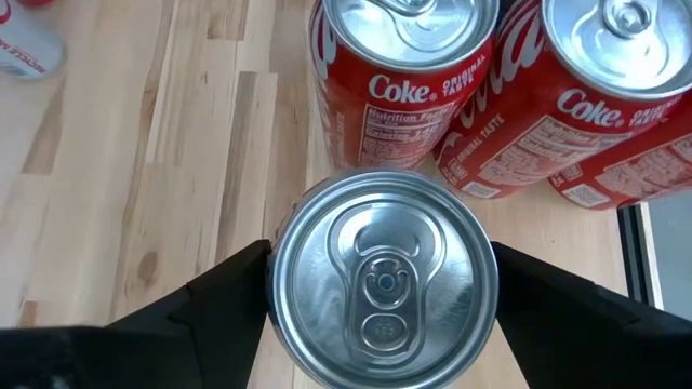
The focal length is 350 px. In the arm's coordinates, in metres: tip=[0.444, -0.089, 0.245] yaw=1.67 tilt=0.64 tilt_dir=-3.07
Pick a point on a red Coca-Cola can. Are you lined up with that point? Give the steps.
Red Coca-Cola can: pixel (400, 50)
Where the gripper would land if it went straight down: (386, 254)
Error right in the picture ≈ 0.003 m
Error up in the picture ≈ 0.057 m
Picture right, in the arm's axes = (cos(yaw), sin(yaw)) = (cos(1.67), sin(1.67)) = (-0.099, 0.995)
Picture up, in the arm's axes = (-sin(yaw), cos(yaw)) = (-0.995, -0.099)
Move = error right · picture right + error up · picture up = 0.003 · (-0.099, 0.995) + 0.057 · (-0.995, -0.099) = (-0.057, -0.003) m
Goal = tip + move = (0.444, -0.089) + (-0.057, -0.003) = (0.387, -0.092) m
Distance to move = √((-0.057)² + (-0.003)²) = 0.057 m
Lined up (within 0.02 m)? 0.057 ≥ 0.02, so no
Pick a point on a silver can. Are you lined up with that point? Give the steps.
Silver can: pixel (383, 268)
Where the gripper would land if it went straight down: (386, 254)
Error right in the picture ≈ -0.003 m
Error up in the picture ≈ -0.006 m
Picture right, in the arm's axes = (cos(yaw), sin(yaw)) = (cos(1.67), sin(1.67)) = (-0.099, 0.995)
Picture up, in the arm's axes = (-sin(yaw), cos(yaw)) = (-0.995, -0.099)
Move = error right · picture right + error up · picture up = -0.003 · (-0.099, 0.995) + (-0.006) · (-0.995, -0.099) = (0.006, -0.002) m
Goal = tip + move = (0.444, -0.089) + (0.006, -0.002) = (0.450, -0.091) m
Distance to move = √(0.006² + (-0.002)²) = 0.006 m
Lined up (within 0.02 m)? 0.006 < 0.02, so yes
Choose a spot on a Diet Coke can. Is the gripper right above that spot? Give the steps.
Diet Coke can: pixel (32, 49)
Where the gripper would land if it went straight down: (386, 254)
Error right in the picture ≈ -0.333 m
Error up in the picture ≈ 0.227 m
Picture right, in the arm's axes = (cos(yaw), sin(yaw)) = (cos(1.67), sin(1.67)) = (-0.099, 0.995)
Picture up, in the arm's axes = (-sin(yaw), cos(yaw)) = (-0.995, -0.099)
Move = error right · picture right + error up · picture up = -0.333 · (-0.099, 0.995) + 0.227 · (-0.995, -0.099) = (-0.193, -0.354) m
Goal = tip + move = (0.444, -0.089) + (-0.193, -0.354) = (0.251, -0.443) m
Distance to move = √((-0.193)² + (-0.354)²) = 0.403 m
Lined up (within 0.02 m)? 0.403 ≥ 0.02, so no
